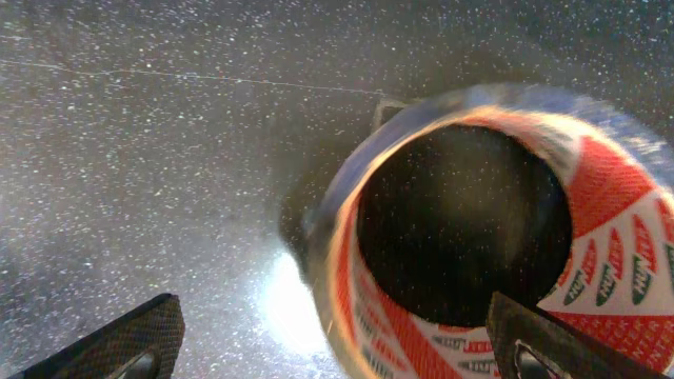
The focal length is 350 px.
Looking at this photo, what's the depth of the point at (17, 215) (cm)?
around 17.4 cm

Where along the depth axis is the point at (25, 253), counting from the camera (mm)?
around 175 mm

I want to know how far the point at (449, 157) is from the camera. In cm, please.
around 12.6 cm

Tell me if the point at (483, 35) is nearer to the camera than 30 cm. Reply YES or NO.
YES

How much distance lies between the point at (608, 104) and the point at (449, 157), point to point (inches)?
around 2.1 in

